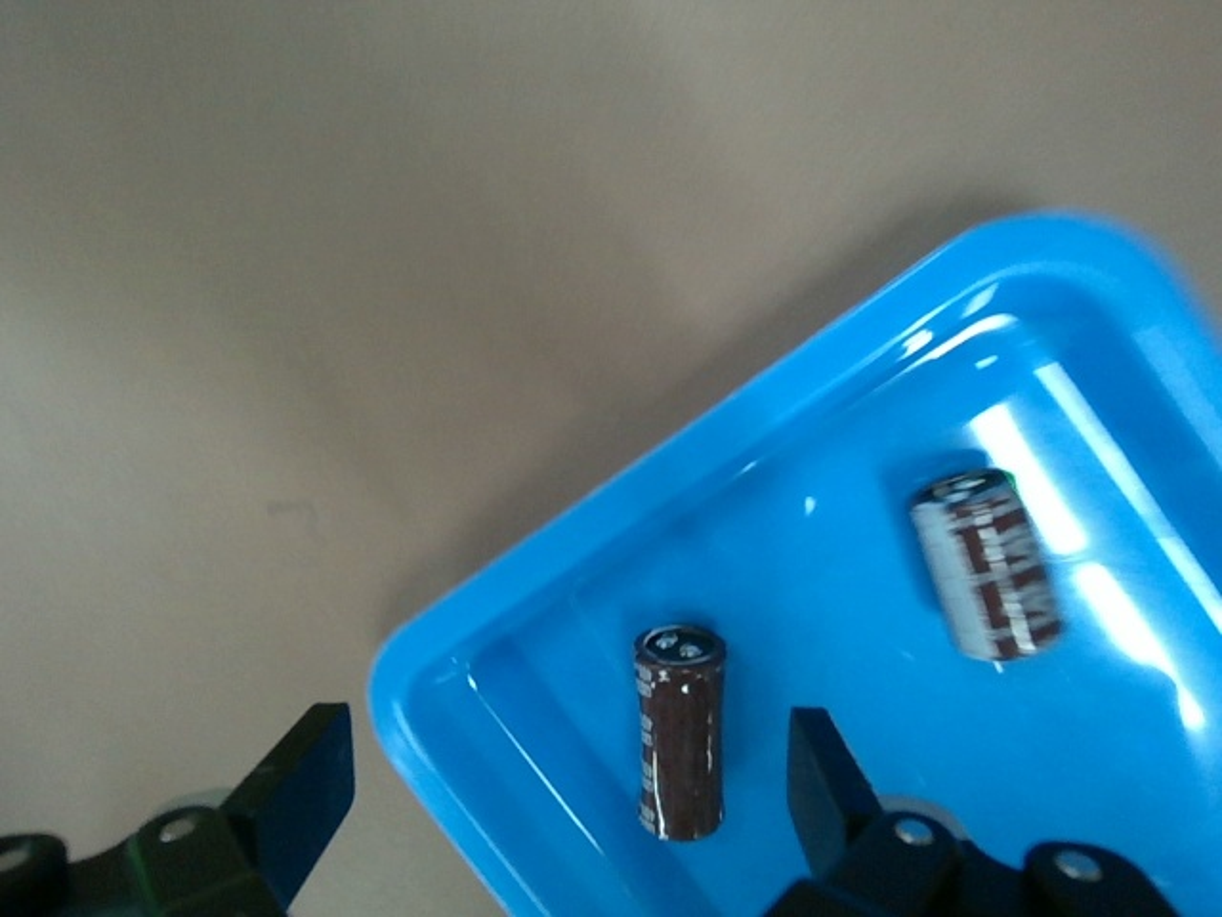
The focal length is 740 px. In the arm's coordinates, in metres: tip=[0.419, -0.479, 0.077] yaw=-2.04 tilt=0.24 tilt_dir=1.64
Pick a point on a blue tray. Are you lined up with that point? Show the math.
Blue tray: at (1041, 352)
Where the gripper would land: (639, 600)
Error right in the picture ≈ 0.115 m
Error up in the picture ≈ 0.081 m
Picture right, in the arm's axes = (cos(yaw), sin(yaw)) = (cos(-2.04), sin(-2.04)) = (-0.452, -0.892)
Picture up, in the arm's axes = (-sin(yaw), cos(yaw)) = (0.892, -0.452)
Move = error right * picture right + error up * picture up = 0.115 * (-0.452, -0.892) + 0.081 * (0.892, -0.452) = (0.020, -0.139) m
New position = tip + move = (0.419, -0.479) + (0.020, -0.139) = (0.439, -0.618) m
Distance to move = sqrt(0.020^2 + (-0.139)^2) = 0.140 m
Lined up (within 0.02 m)? 0.140 >= 0.02, so no
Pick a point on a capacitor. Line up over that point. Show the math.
Capacitor: at (680, 658)
Where the gripper would land: (639, 600)
Error right in the picture ≈ 0.017 m
Error up in the picture ≈ -0.007 m
Picture right, in the arm's axes = (cos(yaw), sin(yaw)) = (cos(-2.04), sin(-2.04)) = (-0.452, -0.892)
Picture up, in the arm's axes = (-sin(yaw), cos(yaw)) = (0.892, -0.452)
Move = error right * picture right + error up * picture up = 0.017 * (-0.452, -0.892) + (-0.007) * (0.892, -0.452) = (-0.014, -0.012) m
New position = tip + move = (0.419, -0.479) + (-0.014, -0.012) = (0.405, -0.491) m
Distance to move = sqrt((-0.014)^2 + (-0.012)^2) = 0.018 m
Lined up already (within 0.02 m)? 0.018 < 0.02, so yes
